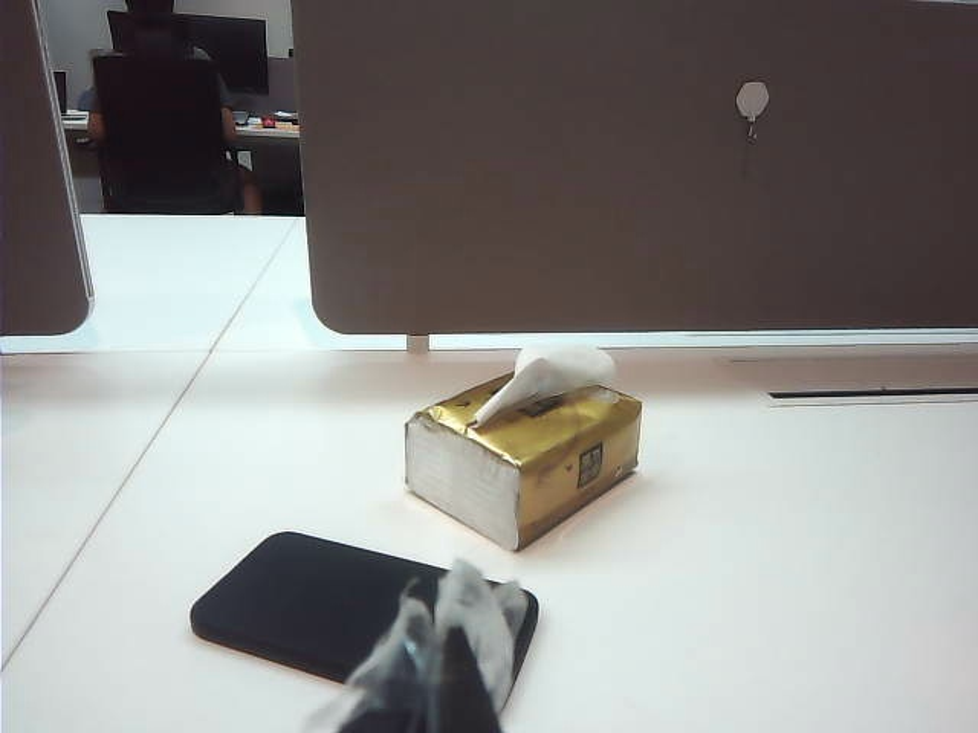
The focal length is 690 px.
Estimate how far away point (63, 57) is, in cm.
342.2
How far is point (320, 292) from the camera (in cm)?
66.0
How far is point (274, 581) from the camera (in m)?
0.363
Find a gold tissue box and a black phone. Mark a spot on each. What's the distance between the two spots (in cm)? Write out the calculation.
Gold tissue box: pixel (511, 477), depth: about 39.5 cm
Black phone: pixel (307, 603), depth: about 34.8 cm
Offset in the image plane: about 11.7 cm
Depth offset = 39.5 - 34.8 = 4.7 cm
Distance = sqrt(offset in the image plane^2 + depth offset^2) = sqrt(11.7^2 + 4.7^2) = 12.6 cm
